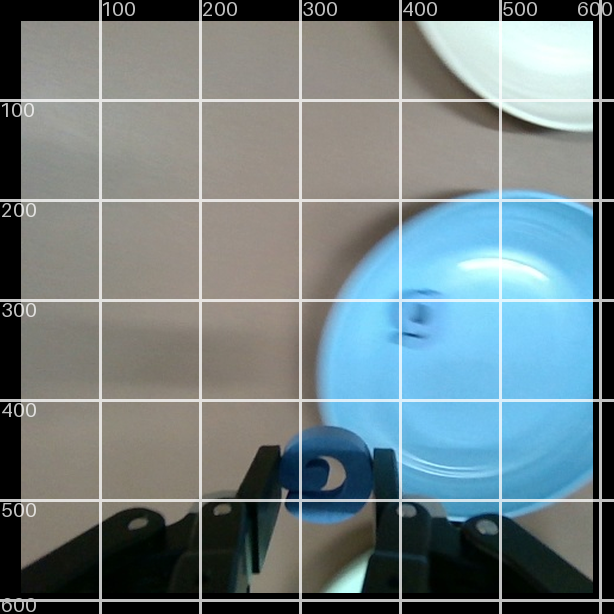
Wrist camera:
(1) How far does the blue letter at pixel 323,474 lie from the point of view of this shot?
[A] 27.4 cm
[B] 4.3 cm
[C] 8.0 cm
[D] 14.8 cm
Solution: D
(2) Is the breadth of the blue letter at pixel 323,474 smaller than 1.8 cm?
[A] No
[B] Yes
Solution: A
